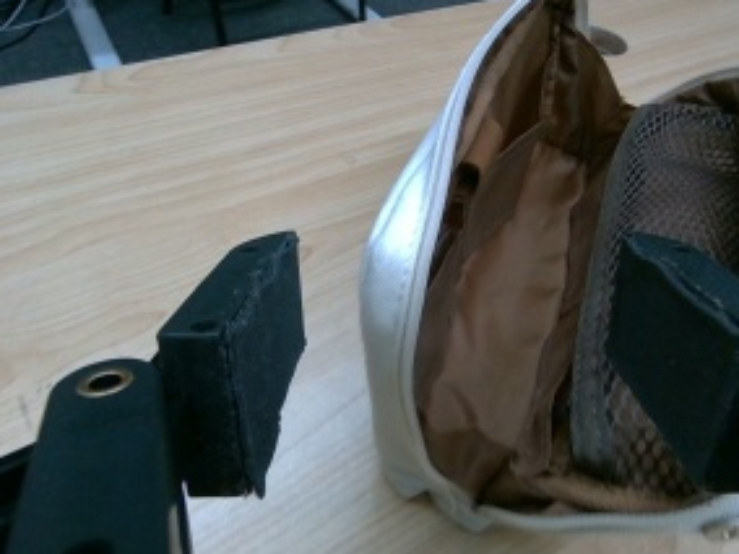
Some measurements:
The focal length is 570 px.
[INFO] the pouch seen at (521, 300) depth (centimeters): 24.1
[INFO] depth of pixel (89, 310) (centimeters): 23.0
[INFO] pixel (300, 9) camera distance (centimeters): 185.0
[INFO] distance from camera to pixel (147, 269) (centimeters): 24.6
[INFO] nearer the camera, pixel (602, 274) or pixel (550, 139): pixel (602, 274)
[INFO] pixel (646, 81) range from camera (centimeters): 38.7
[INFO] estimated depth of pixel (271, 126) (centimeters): 31.8
